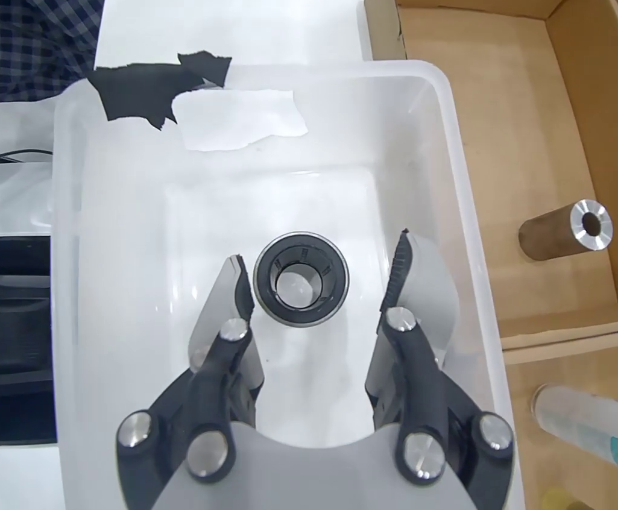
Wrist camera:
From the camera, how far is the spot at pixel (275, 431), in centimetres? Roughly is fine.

20

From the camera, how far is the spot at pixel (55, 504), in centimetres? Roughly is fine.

39

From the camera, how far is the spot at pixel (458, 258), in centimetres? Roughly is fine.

14

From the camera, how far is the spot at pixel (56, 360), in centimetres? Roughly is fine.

12

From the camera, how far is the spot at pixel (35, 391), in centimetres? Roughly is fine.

51

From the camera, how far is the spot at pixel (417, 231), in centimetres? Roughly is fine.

18

